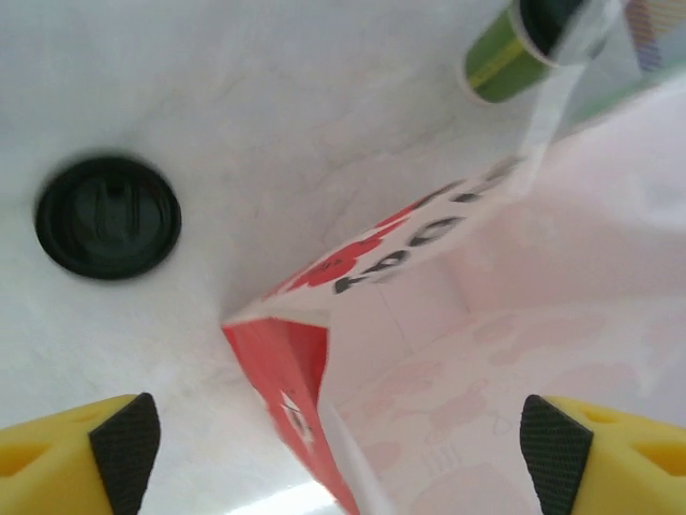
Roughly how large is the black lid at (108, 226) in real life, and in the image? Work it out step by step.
Real size ≈ 8.5 cm
Edges: (108, 156), (108, 279)
Size in the image = 279 - 156 = 123 px
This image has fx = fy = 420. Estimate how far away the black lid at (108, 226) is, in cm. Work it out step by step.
Depth = focal length · real size / size in the image = 420 · 8.5 / 123 = 29.0 cm
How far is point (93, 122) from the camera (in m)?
0.32
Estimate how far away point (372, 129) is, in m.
0.40
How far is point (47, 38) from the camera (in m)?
0.32
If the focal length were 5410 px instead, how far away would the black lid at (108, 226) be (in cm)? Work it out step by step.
Depth = focal length · real size / size in the image = 5410 · 8.5 / 123 = 373.9 cm
